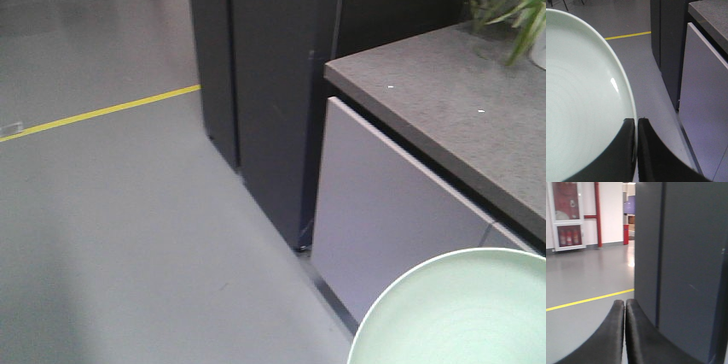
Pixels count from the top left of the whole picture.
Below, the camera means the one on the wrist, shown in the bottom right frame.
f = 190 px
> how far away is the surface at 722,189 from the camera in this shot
33.0 inches.
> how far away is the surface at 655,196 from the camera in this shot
49.5 inches.
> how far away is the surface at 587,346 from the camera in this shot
2.7 inches.
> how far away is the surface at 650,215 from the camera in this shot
52.8 inches.
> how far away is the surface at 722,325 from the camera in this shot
39.5 inches.
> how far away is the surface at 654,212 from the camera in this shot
50.9 inches.
